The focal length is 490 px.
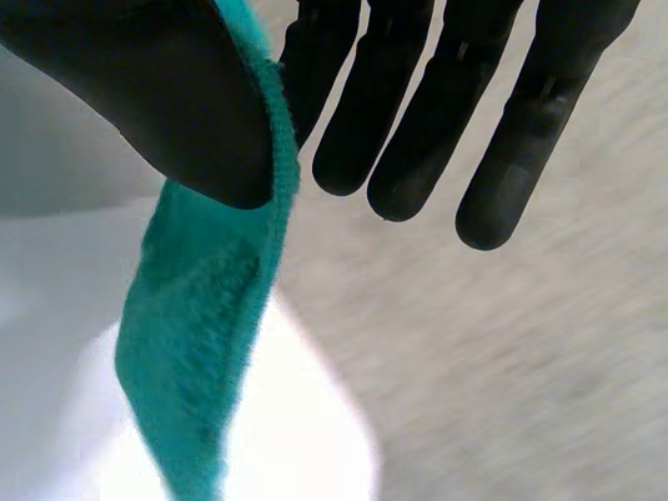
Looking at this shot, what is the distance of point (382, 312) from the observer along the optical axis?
63.0 cm

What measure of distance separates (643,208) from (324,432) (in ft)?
1.446

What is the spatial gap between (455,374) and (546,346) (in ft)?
0.381

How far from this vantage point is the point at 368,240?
61.4cm

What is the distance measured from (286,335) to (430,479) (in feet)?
0.922

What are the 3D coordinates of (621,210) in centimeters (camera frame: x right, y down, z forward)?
(33.0, -4.6, 55.9)

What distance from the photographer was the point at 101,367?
0.322 metres

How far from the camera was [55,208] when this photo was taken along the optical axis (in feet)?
1.200

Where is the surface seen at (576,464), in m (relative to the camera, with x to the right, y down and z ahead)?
(0.307, 0.271, 0.628)

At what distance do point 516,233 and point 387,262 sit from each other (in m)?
0.157

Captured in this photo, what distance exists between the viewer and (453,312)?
0.615 meters

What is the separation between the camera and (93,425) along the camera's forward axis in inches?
11.55

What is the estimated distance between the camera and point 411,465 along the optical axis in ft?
2.183

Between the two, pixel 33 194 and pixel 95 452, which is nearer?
pixel 95 452

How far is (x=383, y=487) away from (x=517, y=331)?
282 millimetres

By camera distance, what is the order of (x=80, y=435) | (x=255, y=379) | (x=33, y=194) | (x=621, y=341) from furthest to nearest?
(x=621, y=341), (x=255, y=379), (x=33, y=194), (x=80, y=435)

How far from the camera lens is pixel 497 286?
599 mm

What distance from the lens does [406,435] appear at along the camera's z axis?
2.158ft

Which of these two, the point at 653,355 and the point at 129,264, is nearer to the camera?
the point at 129,264

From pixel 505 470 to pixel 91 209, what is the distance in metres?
0.582

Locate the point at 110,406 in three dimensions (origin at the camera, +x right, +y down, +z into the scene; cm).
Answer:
(-14.1, 9.8, 31.2)

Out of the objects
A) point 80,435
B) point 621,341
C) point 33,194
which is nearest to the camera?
point 80,435
